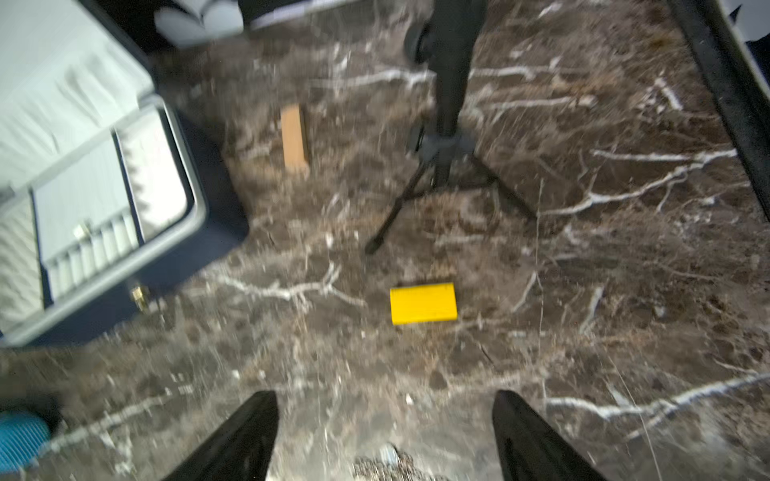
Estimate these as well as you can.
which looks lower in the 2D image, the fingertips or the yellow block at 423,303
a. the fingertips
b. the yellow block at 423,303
a
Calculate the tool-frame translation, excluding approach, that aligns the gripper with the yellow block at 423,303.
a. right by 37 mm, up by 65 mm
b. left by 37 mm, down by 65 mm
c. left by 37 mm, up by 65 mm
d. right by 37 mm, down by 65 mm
d
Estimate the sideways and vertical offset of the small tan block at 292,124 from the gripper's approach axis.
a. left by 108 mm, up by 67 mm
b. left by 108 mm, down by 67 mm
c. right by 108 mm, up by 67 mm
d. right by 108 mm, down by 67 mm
a
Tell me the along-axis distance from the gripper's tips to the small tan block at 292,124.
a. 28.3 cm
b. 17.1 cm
a
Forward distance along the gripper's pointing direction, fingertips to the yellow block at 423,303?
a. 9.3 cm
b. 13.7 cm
b
